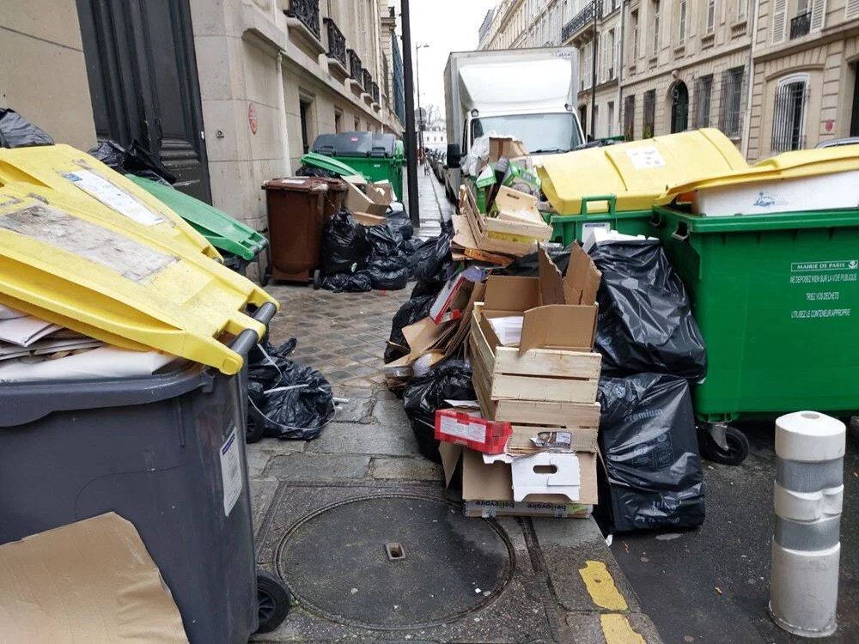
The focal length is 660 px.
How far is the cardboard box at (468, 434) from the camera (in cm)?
276.2
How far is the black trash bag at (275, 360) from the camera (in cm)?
385.9
